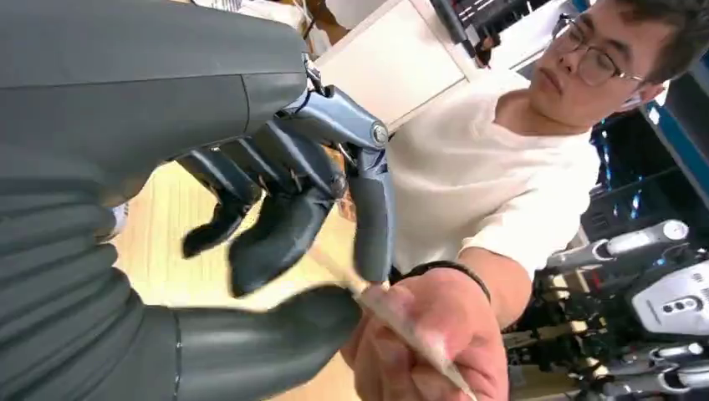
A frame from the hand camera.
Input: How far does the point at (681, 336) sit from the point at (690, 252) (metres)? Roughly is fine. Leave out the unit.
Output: 0.3
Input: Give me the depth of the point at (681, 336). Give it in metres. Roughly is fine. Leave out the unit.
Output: 1.2
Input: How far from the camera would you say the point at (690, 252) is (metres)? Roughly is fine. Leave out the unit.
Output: 1.3
